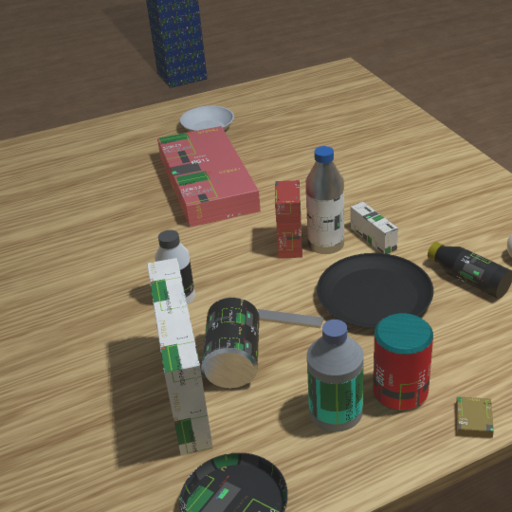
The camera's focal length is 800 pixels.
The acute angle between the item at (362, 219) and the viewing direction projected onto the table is 27°.
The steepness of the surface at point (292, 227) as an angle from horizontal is 90°.
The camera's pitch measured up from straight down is 53°.
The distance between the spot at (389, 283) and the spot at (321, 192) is 177 mm.
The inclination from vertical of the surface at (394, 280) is 90°.
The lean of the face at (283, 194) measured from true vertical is 90°.
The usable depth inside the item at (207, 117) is 23 mm.
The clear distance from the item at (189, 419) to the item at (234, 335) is 5 mm.
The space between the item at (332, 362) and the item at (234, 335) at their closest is 77 mm.
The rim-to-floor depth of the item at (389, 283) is 14 mm.
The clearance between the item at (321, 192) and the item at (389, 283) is 39 mm.
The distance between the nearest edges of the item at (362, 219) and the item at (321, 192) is 28 mm.
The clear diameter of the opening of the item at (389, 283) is 171 mm.
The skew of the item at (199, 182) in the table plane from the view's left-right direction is 73°.
